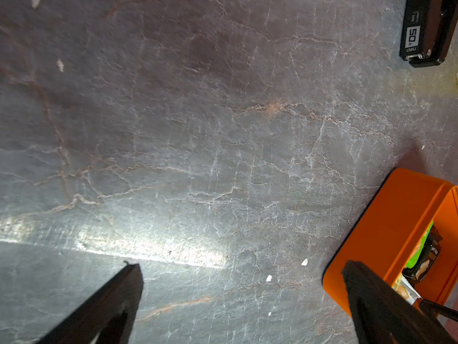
Prompt: Quick one: fingertip distance to the orange storage box at x=416, y=199? Answer in a sentence.
Response: Right now, the orange storage box at x=416, y=199 is 0.249 m from the gripper tips.

